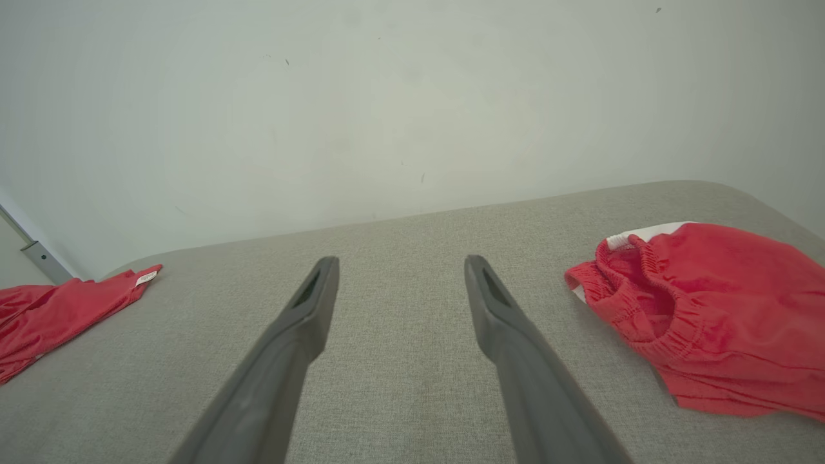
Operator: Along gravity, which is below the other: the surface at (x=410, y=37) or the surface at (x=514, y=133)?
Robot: The surface at (x=514, y=133)
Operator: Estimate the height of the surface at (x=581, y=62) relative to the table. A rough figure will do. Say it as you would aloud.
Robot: Five inches
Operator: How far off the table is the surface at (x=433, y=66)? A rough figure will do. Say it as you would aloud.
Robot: Six inches
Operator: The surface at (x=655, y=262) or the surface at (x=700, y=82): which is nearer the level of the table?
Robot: The surface at (x=655, y=262)
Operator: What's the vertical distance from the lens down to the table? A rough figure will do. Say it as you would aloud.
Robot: Nine inches
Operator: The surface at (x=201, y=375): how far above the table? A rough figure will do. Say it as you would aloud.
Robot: Zero inches
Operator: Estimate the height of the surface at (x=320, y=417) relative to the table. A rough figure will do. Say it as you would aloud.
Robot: Zero inches
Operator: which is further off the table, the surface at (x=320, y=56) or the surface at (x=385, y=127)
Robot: The surface at (x=320, y=56)
